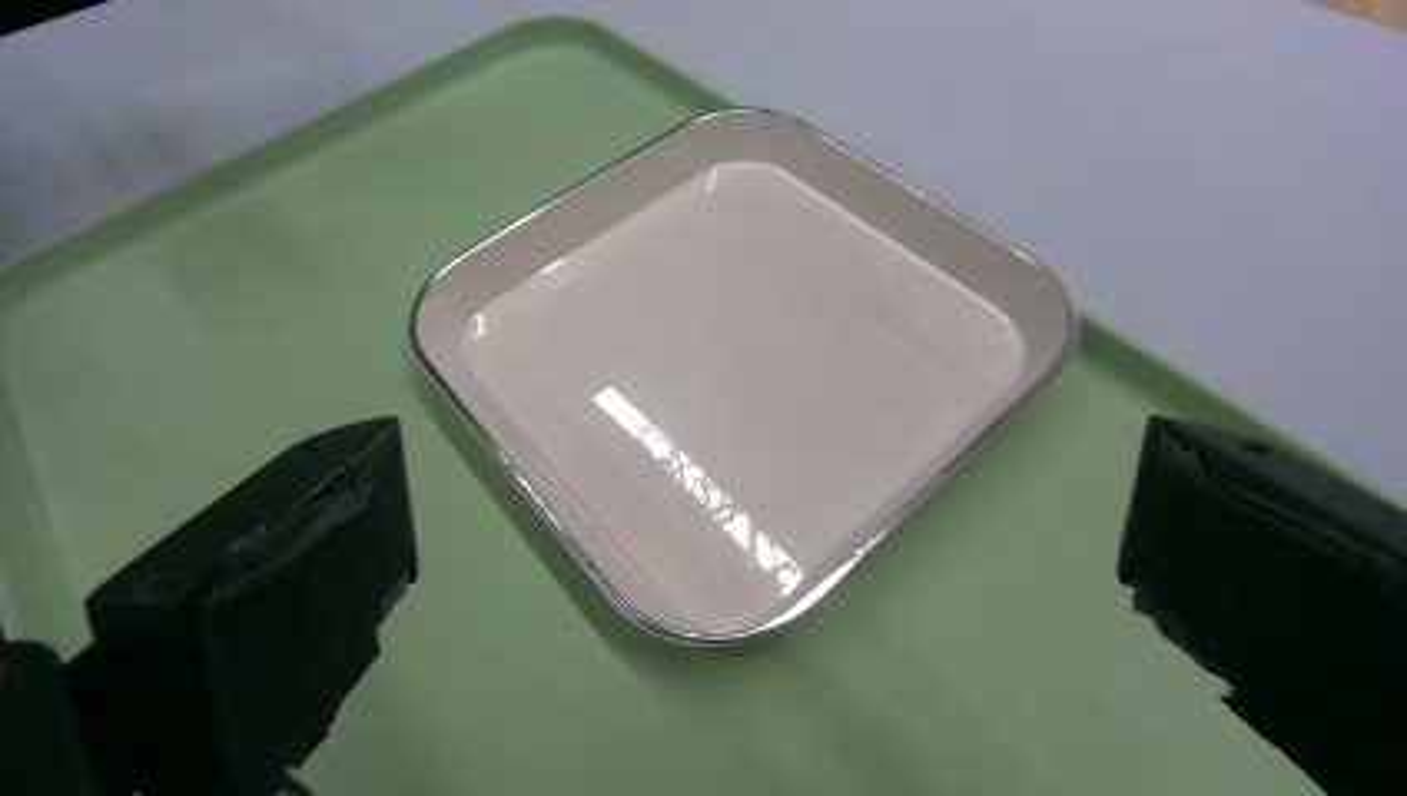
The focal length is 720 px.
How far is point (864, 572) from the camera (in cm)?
18.0
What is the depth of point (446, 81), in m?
0.314
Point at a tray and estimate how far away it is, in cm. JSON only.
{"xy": [214, 313], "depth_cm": 25.1}
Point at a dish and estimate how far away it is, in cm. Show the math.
Pixel: (741, 363)
Edge pixels: (538, 507), (925, 200)
Apparent span = √((925 − 538)² + (507 − 200)²) = 494 px
Actual span ≈ 15.3 cm
Distance = focal length × actual span / apparent span = 720 × 15.3 / 494 = 22.3 cm
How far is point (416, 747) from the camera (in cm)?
16.6
